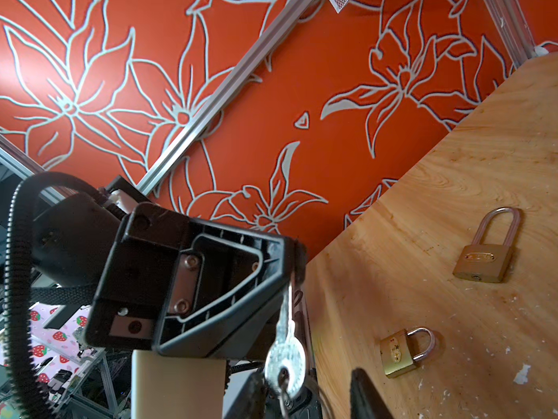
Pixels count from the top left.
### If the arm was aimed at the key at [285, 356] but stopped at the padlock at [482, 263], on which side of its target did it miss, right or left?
right

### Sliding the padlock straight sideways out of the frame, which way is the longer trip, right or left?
left

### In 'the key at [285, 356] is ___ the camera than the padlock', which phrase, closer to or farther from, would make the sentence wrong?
farther from

